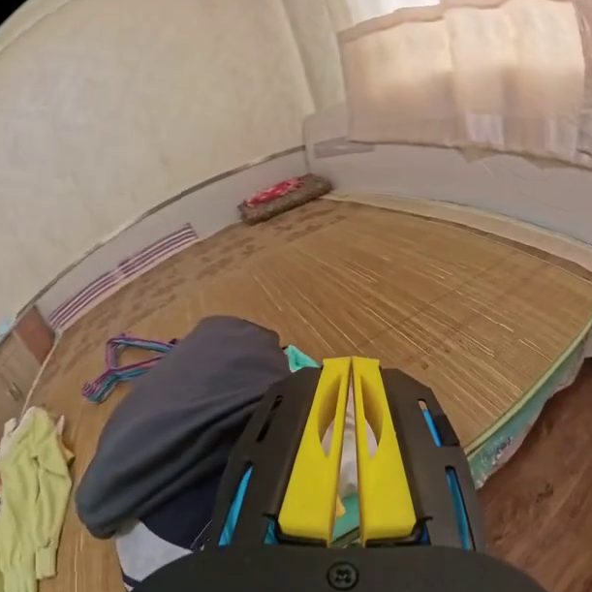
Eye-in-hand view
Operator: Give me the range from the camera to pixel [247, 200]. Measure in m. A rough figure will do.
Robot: 1.81
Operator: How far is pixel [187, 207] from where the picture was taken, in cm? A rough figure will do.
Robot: 183
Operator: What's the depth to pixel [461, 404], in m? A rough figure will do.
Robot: 0.30
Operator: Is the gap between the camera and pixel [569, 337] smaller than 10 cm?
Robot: Nope.
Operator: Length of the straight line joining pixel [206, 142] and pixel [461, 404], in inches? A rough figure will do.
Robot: 81
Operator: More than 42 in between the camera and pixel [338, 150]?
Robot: Yep.
